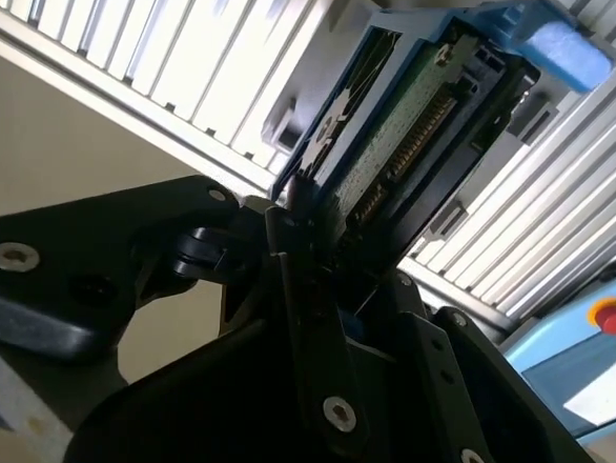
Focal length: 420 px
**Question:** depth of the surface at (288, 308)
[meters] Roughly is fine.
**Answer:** 0.08

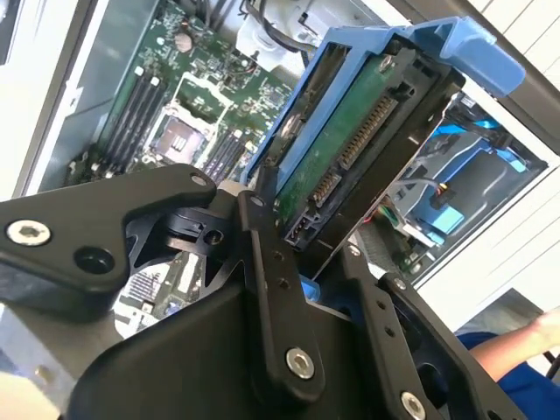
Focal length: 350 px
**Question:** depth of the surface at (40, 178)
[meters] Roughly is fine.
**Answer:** 0.35

